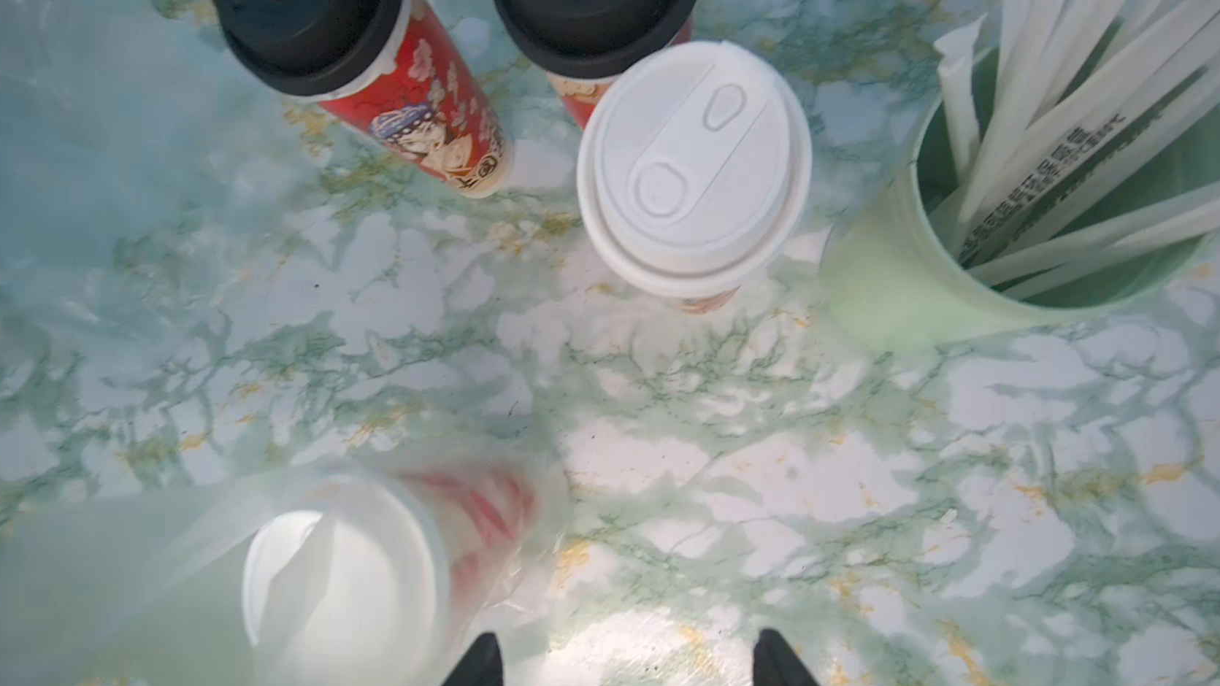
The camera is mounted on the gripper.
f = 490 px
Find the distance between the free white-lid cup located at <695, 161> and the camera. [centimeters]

17.8 cm

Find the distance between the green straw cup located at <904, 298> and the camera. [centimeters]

23.5 cm

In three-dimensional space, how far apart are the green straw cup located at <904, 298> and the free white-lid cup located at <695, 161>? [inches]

5.1 in

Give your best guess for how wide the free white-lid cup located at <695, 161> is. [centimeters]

8.6 cm

